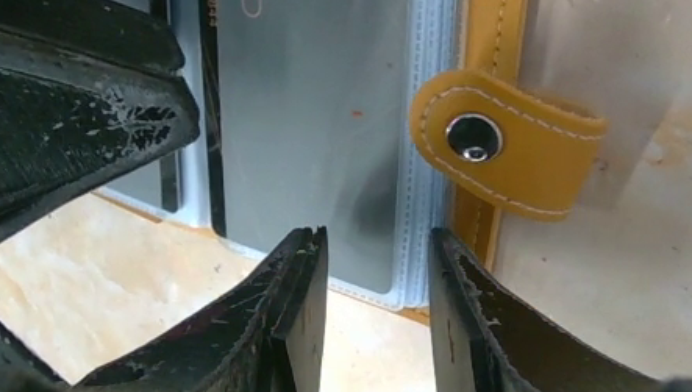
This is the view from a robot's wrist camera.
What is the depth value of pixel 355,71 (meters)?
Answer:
0.139 m
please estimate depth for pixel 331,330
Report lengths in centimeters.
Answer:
19.0 cm
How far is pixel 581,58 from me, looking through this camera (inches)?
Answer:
4.9 in
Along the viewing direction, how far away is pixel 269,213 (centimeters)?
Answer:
17.0 cm
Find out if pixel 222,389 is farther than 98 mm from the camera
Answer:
no
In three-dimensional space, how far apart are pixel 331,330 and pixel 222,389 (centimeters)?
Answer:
12.3 cm
